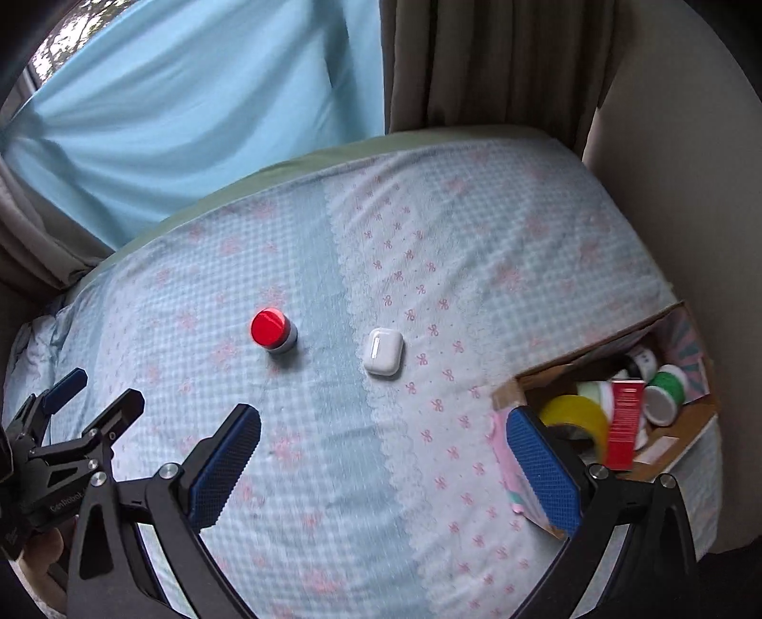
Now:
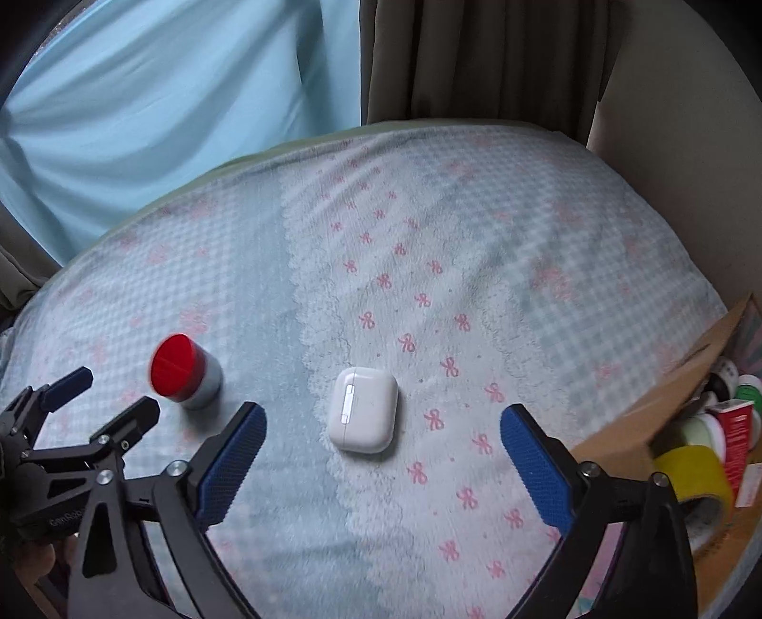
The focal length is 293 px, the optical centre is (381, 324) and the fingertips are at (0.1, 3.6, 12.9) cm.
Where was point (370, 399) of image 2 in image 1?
[387, 345]
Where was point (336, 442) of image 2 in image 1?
[368, 368]
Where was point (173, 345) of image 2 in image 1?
[267, 312]
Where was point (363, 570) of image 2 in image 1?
[378, 445]
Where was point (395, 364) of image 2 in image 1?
[402, 327]
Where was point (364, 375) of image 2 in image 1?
[385, 332]
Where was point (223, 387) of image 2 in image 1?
[298, 339]
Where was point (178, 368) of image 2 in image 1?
[274, 325]
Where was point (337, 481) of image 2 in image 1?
[367, 392]
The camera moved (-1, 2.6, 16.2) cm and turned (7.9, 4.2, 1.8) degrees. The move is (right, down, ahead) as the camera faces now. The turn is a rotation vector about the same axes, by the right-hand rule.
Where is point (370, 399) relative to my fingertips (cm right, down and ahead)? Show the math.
Same point in image 1: (387, 345)
Lens distortion: small
Corrected for the turn = (387, 345) rotated by (-7.9, -4.2, -1.8) degrees = (367, 386)
Disparity in y = 386 - 399 = -13 px
Pixels from centre = 386 - 324 = 62 px
Depth = (focal length × move down - pixels from centre × move ahead) / disparity = (293 × 2.6 - 62 × 16.2) / (-13) = (761.8 - 1004.4) / (-13) = -242.6 / (-13) = 18.7 cm
Right of the camera ≈ -0.8 cm
Down from the camera ≈ 4.9 cm
Offset = (right, down, depth) - fingertips = (-0.8, 4.9, 18.7) - (0.1, 3.6, 12.9) = (-0.9, 1.3, 5.8) cm
Would the fingertips close on that exact spot? no
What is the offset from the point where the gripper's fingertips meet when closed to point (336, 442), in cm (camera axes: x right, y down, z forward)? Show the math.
Same point in image 1: (368, 368)
Lens distortion: too large to triangulate
Estimated depth ≈ 17.9 cm
Right of the camera ≈ -3.0 cm
Down from the camera ≈ 7.7 cm
Offset = (right, down, depth) - fingertips = (-3.0, 7.7, 17.9) - (0.1, 3.6, 12.9) = (-3.1, 4.1, 5.0) cm
Would the fingertips close on that exact spot? no
